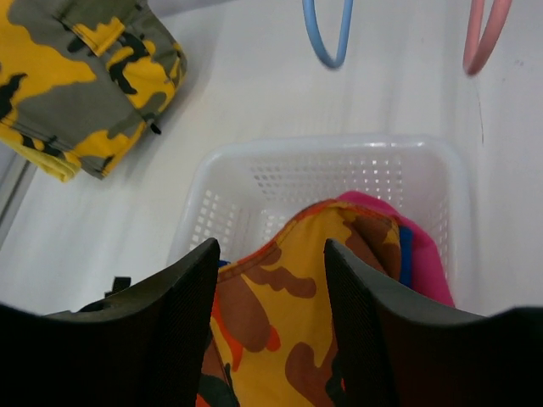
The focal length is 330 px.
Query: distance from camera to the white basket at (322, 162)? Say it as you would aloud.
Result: Thirty-three centimetres
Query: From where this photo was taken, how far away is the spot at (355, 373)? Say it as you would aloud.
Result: Ten centimetres
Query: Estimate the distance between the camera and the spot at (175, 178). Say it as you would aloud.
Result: Fifty-three centimetres
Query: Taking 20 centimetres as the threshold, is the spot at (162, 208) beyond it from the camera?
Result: Yep
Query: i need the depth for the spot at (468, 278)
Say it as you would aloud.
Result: Twenty-four centimetres
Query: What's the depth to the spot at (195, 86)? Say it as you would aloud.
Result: Sixty centimetres
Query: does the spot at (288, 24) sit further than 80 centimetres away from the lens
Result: Nope
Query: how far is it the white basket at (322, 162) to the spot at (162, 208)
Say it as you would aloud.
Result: Twenty-nine centimetres
